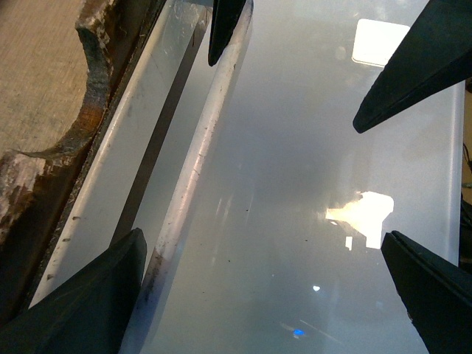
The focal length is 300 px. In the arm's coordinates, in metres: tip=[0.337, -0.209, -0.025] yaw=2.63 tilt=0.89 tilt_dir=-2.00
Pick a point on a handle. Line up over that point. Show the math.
Handle: at (200, 147)
Spot straight below the gripper: (262, 269)
Gap right in the image ≈ -0.022 m
Gap up in the image ≈ 0.029 m
Image right, in the arm's axes = (cos(yaw), sin(yaw)) = (cos(2.63), sin(2.63)) = (-0.872, 0.490)
Image up, in the arm's axes = (-sin(yaw), cos(yaw)) = (-0.490, -0.872)
Move = gap right · image right + gap up · image up = -0.022 · (-0.872, 0.490) + 0.029 · (-0.490, -0.872) = (0.005, -0.036) m
Goal = tip + move = (0.337, -0.209) + (0.005, -0.036) = (0.342, -0.245) m
Distance to move = √(0.005² + (-0.036)²) = 0.036 m
Lined up before moving (within 0.02 m)? 0.036 ≥ 0.02, so no
